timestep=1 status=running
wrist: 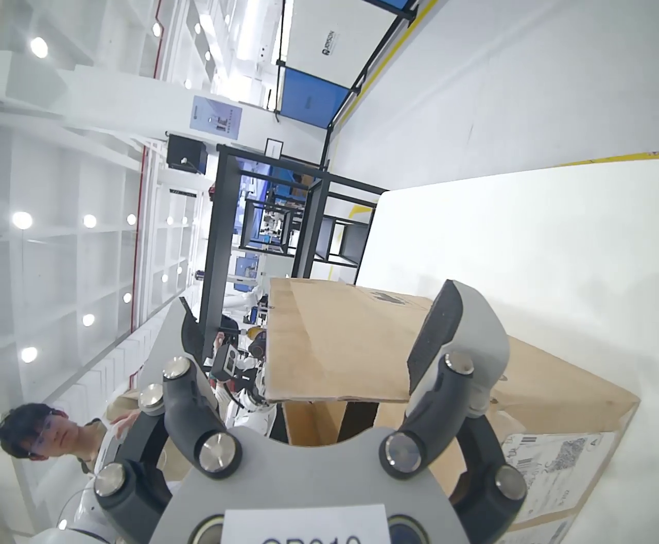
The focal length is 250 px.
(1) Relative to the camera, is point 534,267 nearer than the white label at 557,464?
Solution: No.
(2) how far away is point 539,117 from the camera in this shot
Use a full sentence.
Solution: The distance from the camera to point 539,117 is 90.5 cm.
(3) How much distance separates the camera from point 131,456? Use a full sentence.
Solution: The distance from the camera to point 131,456 is 6.4 cm.
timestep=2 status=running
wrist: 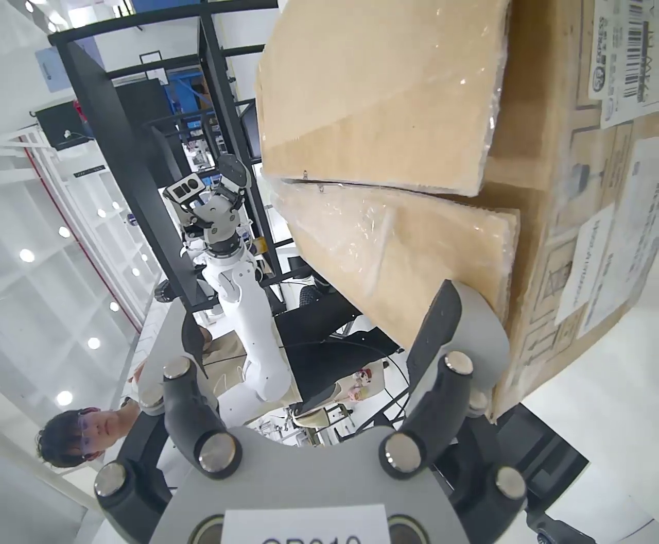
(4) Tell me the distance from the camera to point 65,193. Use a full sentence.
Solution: The depth of point 65,193 is 389.0 cm.
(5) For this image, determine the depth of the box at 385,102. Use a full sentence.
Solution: The box at 385,102 is at a depth of 9.5 cm.
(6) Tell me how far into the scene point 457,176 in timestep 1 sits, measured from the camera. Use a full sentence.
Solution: Seen from the camera, point 457,176 in timestep 1 lies at a depth of 131.2 cm.
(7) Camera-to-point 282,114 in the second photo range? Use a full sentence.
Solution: The estimated depth of point 282,114 in the second photo from the camera is 21.5 cm.
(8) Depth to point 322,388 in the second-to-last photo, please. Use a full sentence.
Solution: Seen from the camera, point 322,388 in the second-to-last photo lies at a depth of 11.0 cm.
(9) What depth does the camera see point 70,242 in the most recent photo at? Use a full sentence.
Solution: The estimated depth of point 70,242 in the most recent photo from the camera is 414.5 cm.
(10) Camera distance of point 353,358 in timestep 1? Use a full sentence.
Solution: From the look of it, point 353,358 in timestep 1 is 13.9 cm from the camera.
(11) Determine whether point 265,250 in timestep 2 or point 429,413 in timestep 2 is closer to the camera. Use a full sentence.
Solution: Of point 265,250 in timestep 2 and point 429,413 in timestep 2, nearest the camera position is point 429,413 in timestep 2.
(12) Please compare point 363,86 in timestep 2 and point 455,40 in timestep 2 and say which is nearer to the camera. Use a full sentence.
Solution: Out of point 363,86 in timestep 2 and point 455,40 in timestep 2, closest to the camera is point 455,40 in timestep 2.
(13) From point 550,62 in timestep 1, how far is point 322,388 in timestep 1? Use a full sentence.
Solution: Measured point to point, point 550,62 in timestep 1 and point 322,388 in timestep 1 are 144.8 cm apart.
